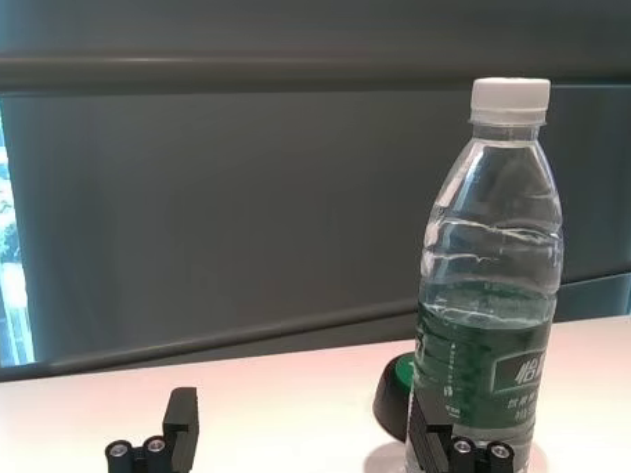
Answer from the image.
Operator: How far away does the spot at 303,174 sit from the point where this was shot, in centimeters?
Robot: Roughly 93.2 cm from the viewpoint.
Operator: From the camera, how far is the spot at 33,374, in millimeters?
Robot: About 637 mm from the camera.
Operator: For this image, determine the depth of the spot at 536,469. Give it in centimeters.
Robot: It's 33.5 cm away.
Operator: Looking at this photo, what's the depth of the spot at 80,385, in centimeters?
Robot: Somewhere near 39.9 cm.
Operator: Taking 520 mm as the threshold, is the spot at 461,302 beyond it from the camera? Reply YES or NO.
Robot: NO
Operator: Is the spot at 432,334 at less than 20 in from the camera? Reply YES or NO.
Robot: YES
